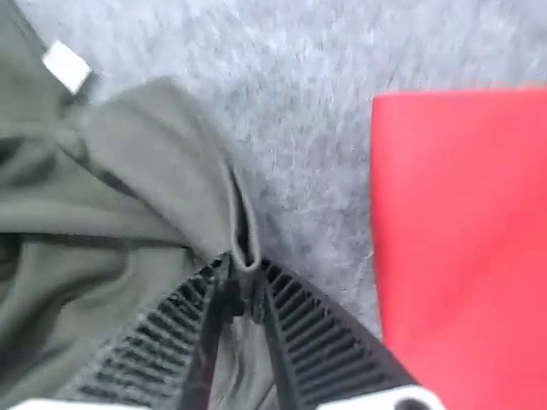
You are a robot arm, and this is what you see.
Question: From the camera's point of view, is the point at (x=252, y=280) or the point at (x=57, y=77) farther away? Return JSON.
Answer: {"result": "point at (x=57, y=77)"}

Question: How far from the point at (x=80, y=406) is the point at (x=286, y=126) in inches? No need to be exact. Return JSON.
Answer: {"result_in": 6}

Question: Could you tell me how far apart the point at (x=156, y=28) and the point at (x=57, y=77) really are in inches? No need to be exact. Return JSON.
Answer: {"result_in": 2}

Question: Are the camera and the point at (x=397, y=373) separated by more than 7 inches? Return JSON.
Answer: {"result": false}

Question: is the camera less than 4 inches away from the point at (x=156, y=28)
Return JSON.
Answer: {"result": false}

Question: Which one is less deep in the scene, the point at (x=286, y=126) or the point at (x=80, y=406)? Return JSON.
Answer: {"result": "point at (x=80, y=406)"}

Question: How far away from the viewer does the point at (x=495, y=197) sit in inches? No need to be exact. Return JSON.
Answer: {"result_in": 7}

Question: Estimate the true distance between the point at (x=495, y=197) and the point at (x=252, y=280). I need it in inches. No need to be exact. Return JSON.
Answer: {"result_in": 4}

